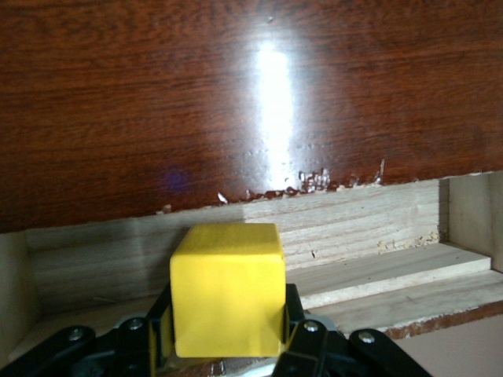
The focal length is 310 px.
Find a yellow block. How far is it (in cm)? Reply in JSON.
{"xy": [228, 266], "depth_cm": 13.1}
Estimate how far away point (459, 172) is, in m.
0.139
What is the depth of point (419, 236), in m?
0.243
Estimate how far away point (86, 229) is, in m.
0.192
